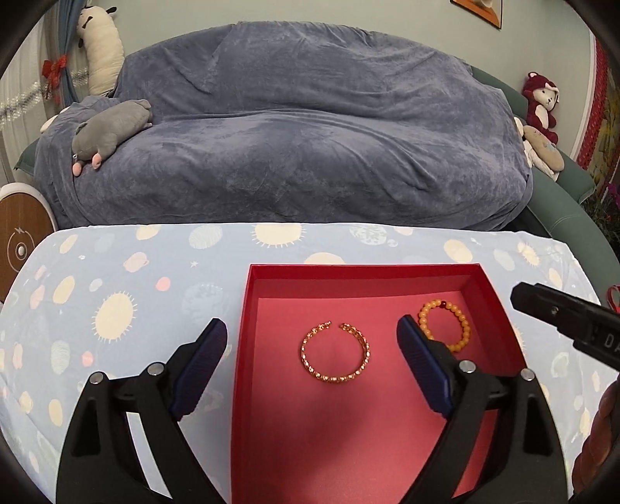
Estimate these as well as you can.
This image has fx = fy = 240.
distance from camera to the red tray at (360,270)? 20.8 cm
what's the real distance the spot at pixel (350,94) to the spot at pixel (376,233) 85.3 cm
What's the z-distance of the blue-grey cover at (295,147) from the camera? 65.4 cm
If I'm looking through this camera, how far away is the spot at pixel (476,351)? 19.0 cm
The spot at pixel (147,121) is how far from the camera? 80.0 cm
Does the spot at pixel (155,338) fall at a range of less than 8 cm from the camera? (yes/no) no
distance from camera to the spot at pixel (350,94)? 85.6 cm
